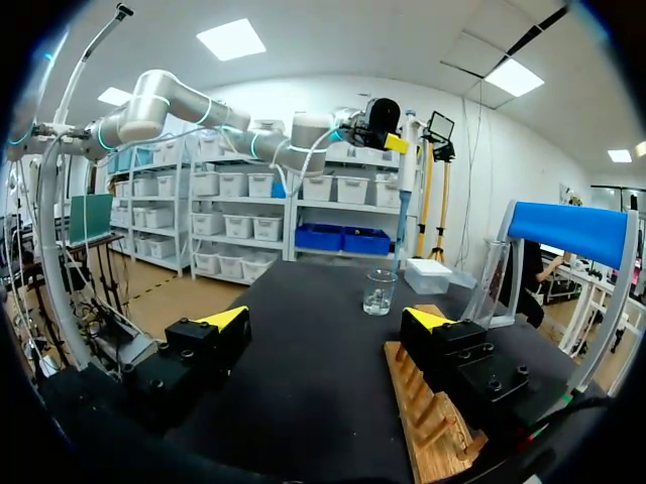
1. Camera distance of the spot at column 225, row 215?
6.5 feet
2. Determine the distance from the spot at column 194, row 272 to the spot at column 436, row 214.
9.4 feet
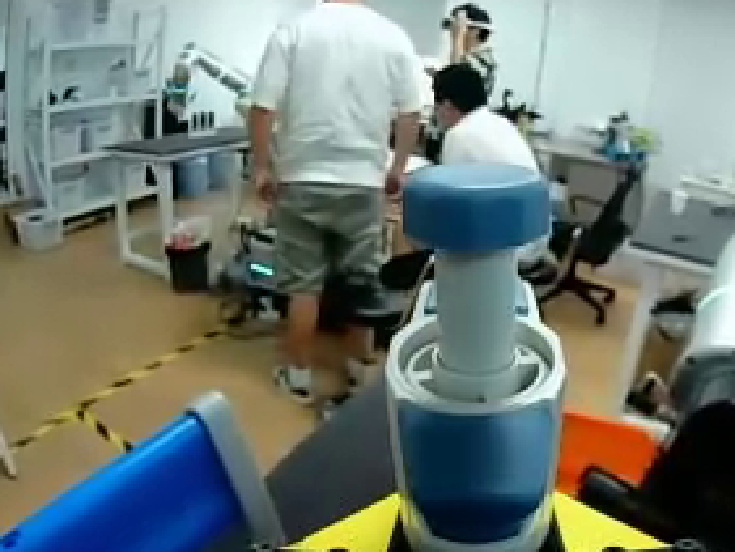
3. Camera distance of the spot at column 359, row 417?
2.4 feet
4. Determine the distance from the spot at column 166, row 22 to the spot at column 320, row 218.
12.4 feet
